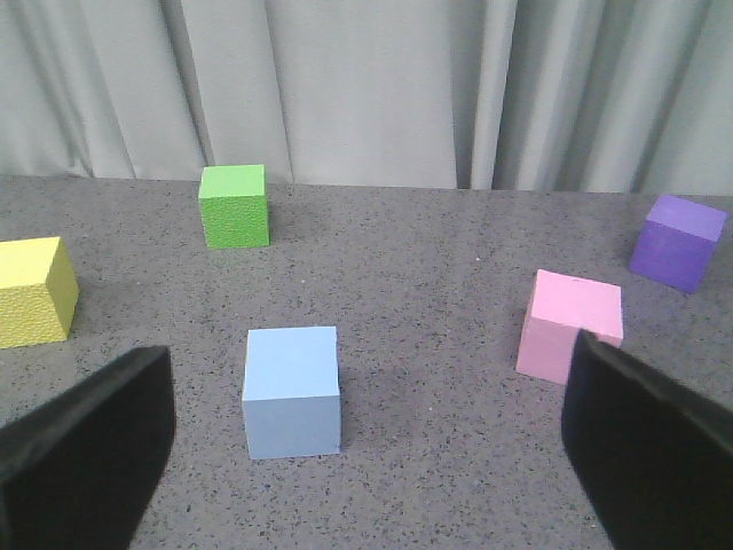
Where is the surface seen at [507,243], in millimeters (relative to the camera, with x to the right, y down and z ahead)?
(145, -6, 581)

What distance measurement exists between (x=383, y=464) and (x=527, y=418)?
111 millimetres

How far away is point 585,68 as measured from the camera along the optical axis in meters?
0.62

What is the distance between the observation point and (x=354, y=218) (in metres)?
0.61

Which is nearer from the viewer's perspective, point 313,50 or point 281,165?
point 313,50

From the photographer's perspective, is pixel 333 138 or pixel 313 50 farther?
pixel 333 138

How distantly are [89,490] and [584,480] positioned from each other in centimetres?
7.3

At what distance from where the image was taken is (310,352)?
36.9 cm

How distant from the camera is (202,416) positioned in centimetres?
40.0

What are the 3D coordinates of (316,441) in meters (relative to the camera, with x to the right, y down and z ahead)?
(-0.033, 0.126, 0.368)

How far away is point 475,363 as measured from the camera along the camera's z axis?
446 mm

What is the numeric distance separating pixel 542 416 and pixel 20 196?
0.59 m

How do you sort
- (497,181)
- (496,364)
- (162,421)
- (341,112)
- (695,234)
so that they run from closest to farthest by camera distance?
(162,421)
(496,364)
(695,234)
(341,112)
(497,181)

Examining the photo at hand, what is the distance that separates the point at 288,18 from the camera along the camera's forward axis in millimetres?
582

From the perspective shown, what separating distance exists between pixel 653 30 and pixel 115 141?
0.59 m

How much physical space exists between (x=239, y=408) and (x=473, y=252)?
279mm

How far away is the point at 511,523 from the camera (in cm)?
34.3

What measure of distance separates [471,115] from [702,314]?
310 mm

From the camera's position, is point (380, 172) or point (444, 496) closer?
point (444, 496)

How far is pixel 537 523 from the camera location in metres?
0.34

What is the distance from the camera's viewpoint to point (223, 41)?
561 mm

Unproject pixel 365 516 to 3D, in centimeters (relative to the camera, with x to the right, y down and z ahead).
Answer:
(-0.1, 16.2, 34.5)

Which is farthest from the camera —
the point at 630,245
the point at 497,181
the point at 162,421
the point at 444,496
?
the point at 497,181
